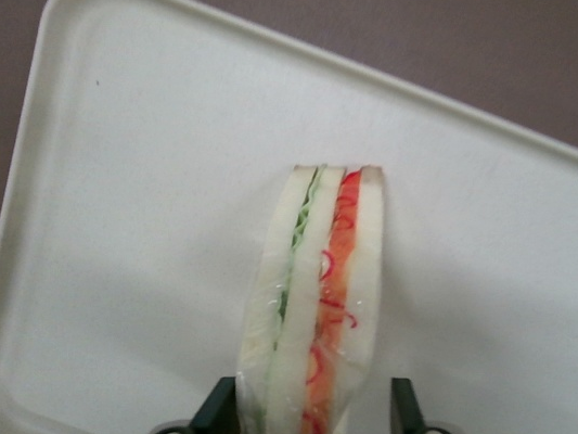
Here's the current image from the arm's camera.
Input: pointing at the sandwich at (319, 320): required horizontal and vertical move
[A] right: 0.1 cm; down: 3.1 cm
[B] right: 0.1 cm; up: 3.1 cm
Output: B
Input: How far should the hand move laterally to line up with the cream tray at (140, 212)?
[A] left: 10.1 cm
[B] right: 10.1 cm
Output: A
Input: Still short of the cream tray at (140, 212) after the jaws advance 20 cm straight ahead?
[A] Yes
[B] No
Output: B
